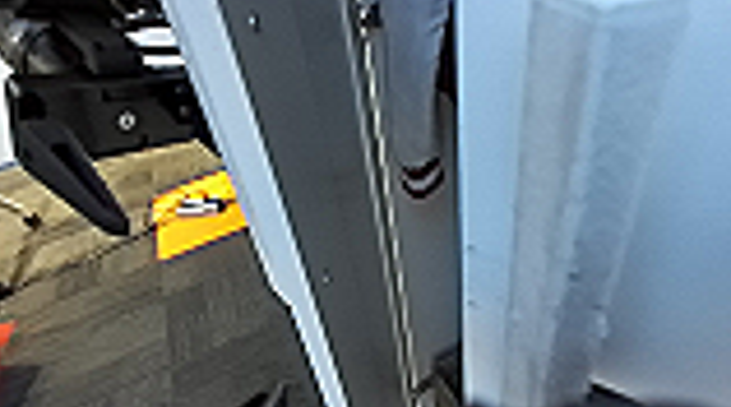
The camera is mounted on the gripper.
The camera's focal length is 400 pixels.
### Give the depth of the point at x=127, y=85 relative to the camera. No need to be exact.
Looks like 19 cm.

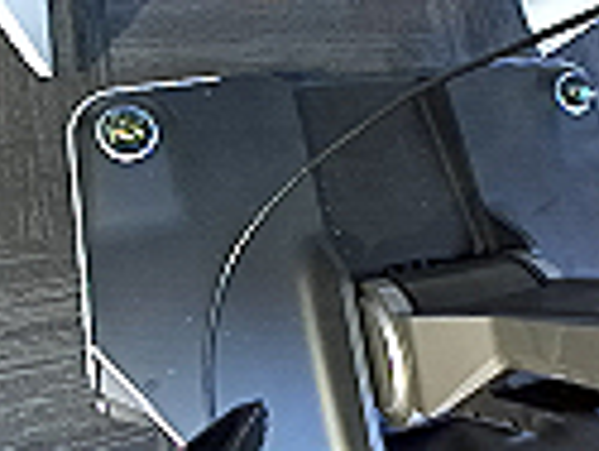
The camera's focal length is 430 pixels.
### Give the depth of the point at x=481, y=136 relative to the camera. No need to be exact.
Looks like 52 cm.

